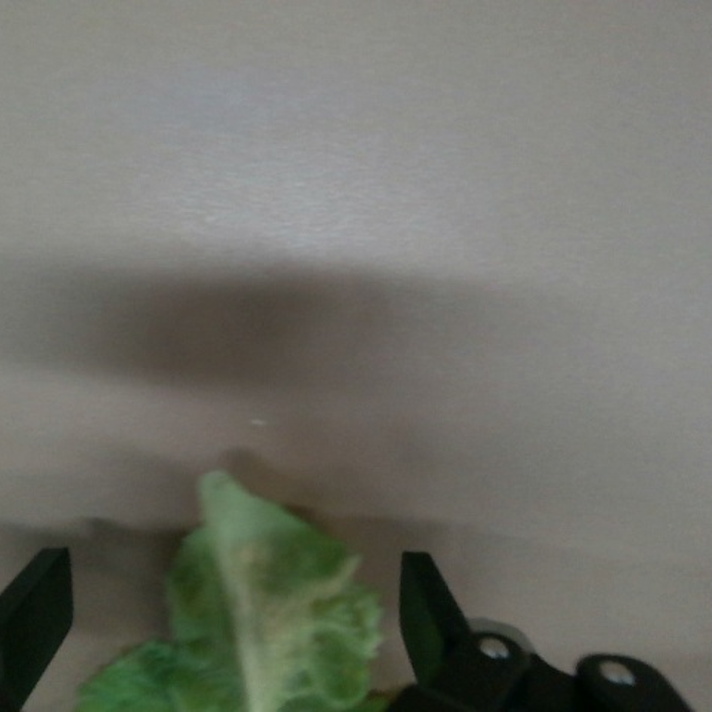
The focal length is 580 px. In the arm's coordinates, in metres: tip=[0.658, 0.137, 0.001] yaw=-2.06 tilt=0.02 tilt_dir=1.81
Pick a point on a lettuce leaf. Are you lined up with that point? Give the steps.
Lettuce leaf: at (254, 625)
Going straight down, the gripper lands at: (241, 567)
Gap right in the picture ≈ 0.004 m
Gap up in the picture ≈ -0.012 m
Picture right, in the arm's axes = (cos(yaw), sin(yaw)) = (cos(-2.06), sin(-2.06)) = (-0.470, -0.883)
Picture up, in the arm's axes = (-sin(yaw), cos(yaw)) = (0.883, -0.470)
Move = gap right * picture right + gap up * picture up = 0.004 * (-0.470, -0.883) + (-0.012) * (0.883, -0.470) = (-0.012, 0.002) m
New position = tip + move = (0.658, 0.137) + (-0.012, 0.002) = (0.646, 0.139) m
Length of the move = sqrt((-0.012)^2 + 0.002^2) = 0.012 m
Lined up (within 0.02 m)? 0.012 < 0.02, so yes
